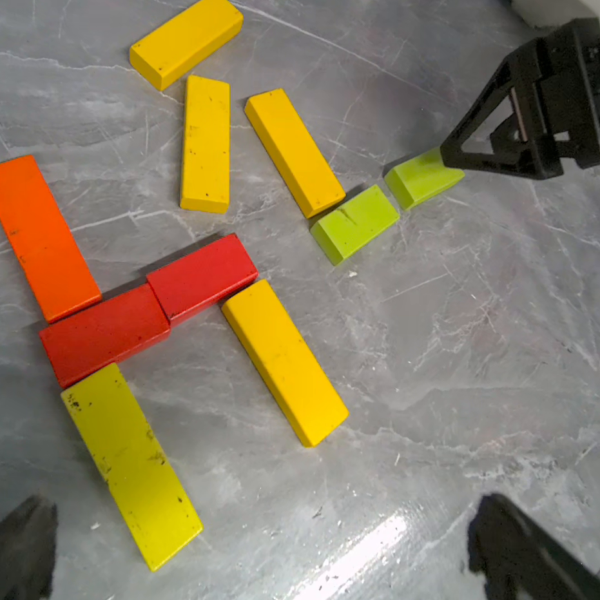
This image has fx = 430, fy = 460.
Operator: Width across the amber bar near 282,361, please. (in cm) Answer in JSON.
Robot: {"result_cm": 3}
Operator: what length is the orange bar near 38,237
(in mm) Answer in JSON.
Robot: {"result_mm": 89}
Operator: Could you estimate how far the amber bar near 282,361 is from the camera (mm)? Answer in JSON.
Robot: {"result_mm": 249}
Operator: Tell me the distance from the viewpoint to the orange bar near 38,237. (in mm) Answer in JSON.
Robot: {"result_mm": 232}
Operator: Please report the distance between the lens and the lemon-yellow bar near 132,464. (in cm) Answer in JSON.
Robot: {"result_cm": 21}
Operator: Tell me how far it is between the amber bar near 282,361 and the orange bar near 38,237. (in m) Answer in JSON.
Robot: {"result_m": 0.15}
